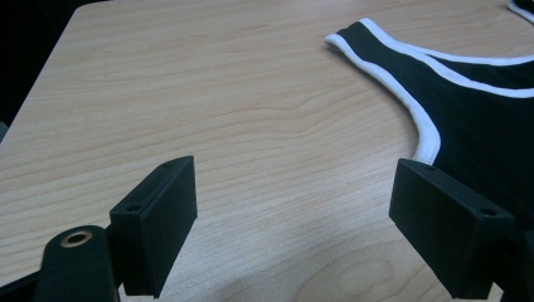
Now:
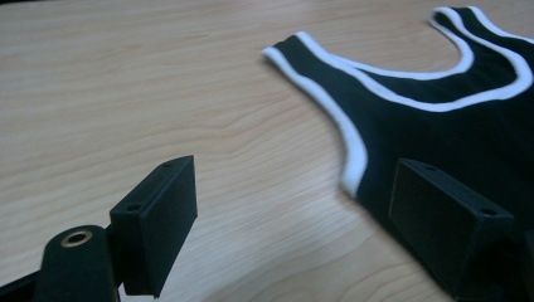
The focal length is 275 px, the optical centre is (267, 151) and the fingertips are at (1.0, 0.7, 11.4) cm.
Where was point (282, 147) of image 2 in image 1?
[351, 129]
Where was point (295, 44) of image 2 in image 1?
[359, 31]
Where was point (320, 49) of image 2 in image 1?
[386, 36]
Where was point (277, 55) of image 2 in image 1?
[341, 42]
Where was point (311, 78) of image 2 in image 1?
[377, 64]
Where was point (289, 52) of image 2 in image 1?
[352, 39]
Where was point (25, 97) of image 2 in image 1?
[113, 81]
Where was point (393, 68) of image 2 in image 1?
[466, 54]
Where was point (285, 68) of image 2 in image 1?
[349, 54]
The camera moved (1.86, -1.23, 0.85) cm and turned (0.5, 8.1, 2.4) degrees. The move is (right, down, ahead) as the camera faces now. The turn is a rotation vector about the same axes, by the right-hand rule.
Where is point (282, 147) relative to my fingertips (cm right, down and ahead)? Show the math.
Match in image 1: (351, 129)
Lens distortion: small
Corrected for the turn = (351, 129) rotated by (-0.5, -8.1, -2.4) degrees = (309, 129)
Disparity in x = 309 − 282 = 27 px
Pixels from centre = 309 − 267 = 42 px
Depth = (focal length × move right − pixels from centre × move ahead) / disparity = (275 × 1.86 − 42 × 0.85) / 27 = (511.5 − 35.7) / 27 = 475.8 / 27 = 17.6 cm
Right of the camera = (x − centre x) × depth / focal length = (282 − 267) × 17.6 / 275 = 1.0 cm
Down from the camera = (y − centre y) × depth / focal length = (147 − 151) × 17.6 / 275 = -0.3 cm
Offset = (right, down, depth) − fingertips = (1.0, -0.3, 17.6) − (1.0, 0.7, 11.4) = (0.0, -1.0, 6.2) cm
Between the fingers? no
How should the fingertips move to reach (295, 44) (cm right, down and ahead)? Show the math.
Match in image 1: (359, 31)
Lens distortion: small, but the point shifts too little to triangulate reliably
Depth by eye ≈ 25.6 cm
Right of the camera = (x − centre x) × depth / focal length = (295 − 267) × 25.6 / 275 = 2.6 cm
Down from the camera = (y − centre y) × depth / focal length = (44 − 151) × 25.6 / 275 = -10.0 cm
Offset = (right, down, depth) − fingertips = (2.6, -10.0, 25.6) − (1.0, 0.7, 11.4) = (1.6, -10.7, 14.2) cm
Between the fingers? no
